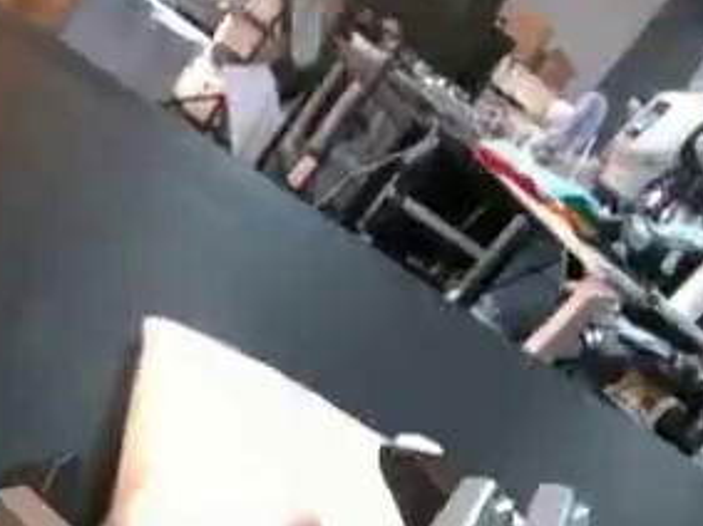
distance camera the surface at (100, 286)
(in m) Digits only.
0.326
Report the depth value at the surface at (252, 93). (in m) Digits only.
3.726
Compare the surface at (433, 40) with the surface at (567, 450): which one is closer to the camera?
surface at (567, 450)
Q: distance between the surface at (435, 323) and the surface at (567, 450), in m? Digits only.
0.115
